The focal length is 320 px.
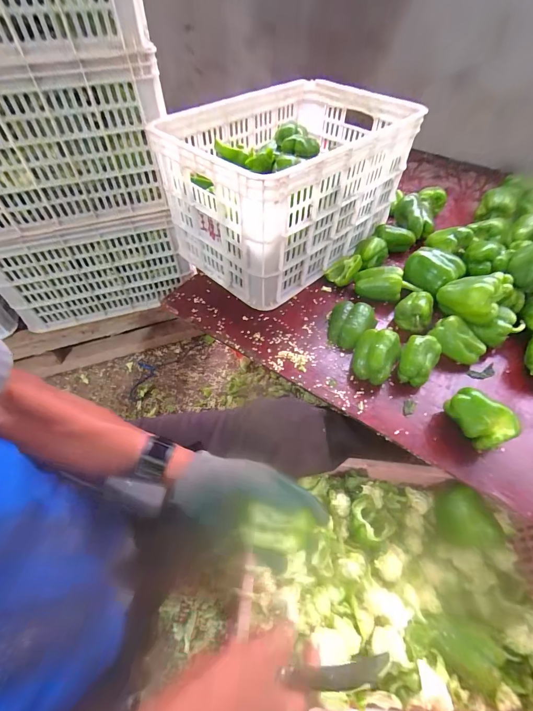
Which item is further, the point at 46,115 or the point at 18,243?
the point at 18,243

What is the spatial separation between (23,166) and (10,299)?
356 mm

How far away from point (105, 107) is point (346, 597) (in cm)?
95.0

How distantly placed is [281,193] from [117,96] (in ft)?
1.291

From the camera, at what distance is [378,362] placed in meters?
0.570

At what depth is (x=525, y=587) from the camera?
56.0 cm

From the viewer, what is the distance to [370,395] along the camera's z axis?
0.586 metres

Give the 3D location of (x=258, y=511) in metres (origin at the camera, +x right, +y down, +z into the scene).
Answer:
(-0.010, 0.194, 0.400)

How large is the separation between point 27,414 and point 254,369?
2.376ft

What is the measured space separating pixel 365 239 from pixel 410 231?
0.121 metres

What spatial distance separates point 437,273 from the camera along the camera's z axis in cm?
69.3

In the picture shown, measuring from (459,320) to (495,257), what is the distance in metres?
0.175

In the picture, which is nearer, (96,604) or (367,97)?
(96,604)

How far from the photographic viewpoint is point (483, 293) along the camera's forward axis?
584 mm

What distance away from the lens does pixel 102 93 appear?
603mm

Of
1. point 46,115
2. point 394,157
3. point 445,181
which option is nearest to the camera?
point 46,115

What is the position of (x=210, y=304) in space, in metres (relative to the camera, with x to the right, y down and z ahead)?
(-0.129, -0.119, 0.742)

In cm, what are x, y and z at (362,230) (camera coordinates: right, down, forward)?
(23.7, -30.7, 79.0)

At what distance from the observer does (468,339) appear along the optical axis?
60.1cm

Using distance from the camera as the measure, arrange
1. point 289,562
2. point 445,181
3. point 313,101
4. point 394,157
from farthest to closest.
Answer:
point 445,181
point 313,101
point 394,157
point 289,562

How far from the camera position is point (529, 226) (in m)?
0.782

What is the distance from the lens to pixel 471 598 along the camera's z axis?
54.8cm

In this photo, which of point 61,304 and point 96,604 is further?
point 61,304
